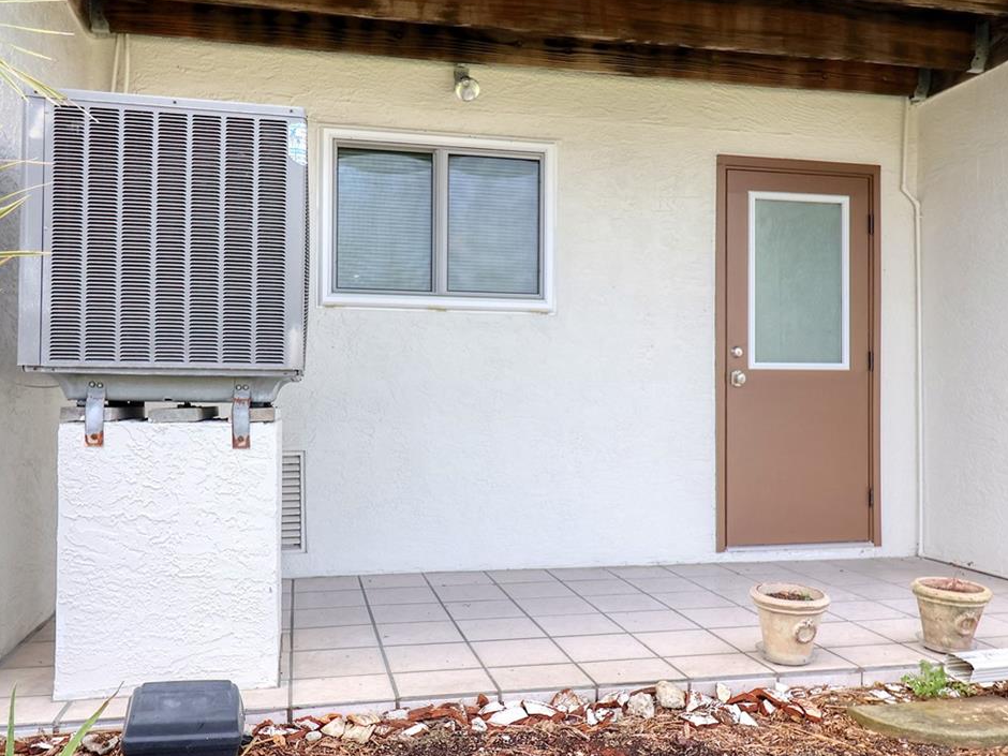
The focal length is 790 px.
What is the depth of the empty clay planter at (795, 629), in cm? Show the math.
Endpoints: (789, 583), (789, 666)
True span ~ 27.7 cm
Apparent span = 666 - 583 = 83 px
Depth = focal length * true span / apparent span = 790 * 27.7 / 83 = 263.7 cm
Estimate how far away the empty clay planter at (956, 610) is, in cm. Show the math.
Endpoints: (912, 593), (992, 593)
True span ~ 27.8 cm
Apparent span = 992 - 912 = 80 px
Depth = focal length * true span / apparent span = 790 * 27.8 / 80 = 274.5 cm
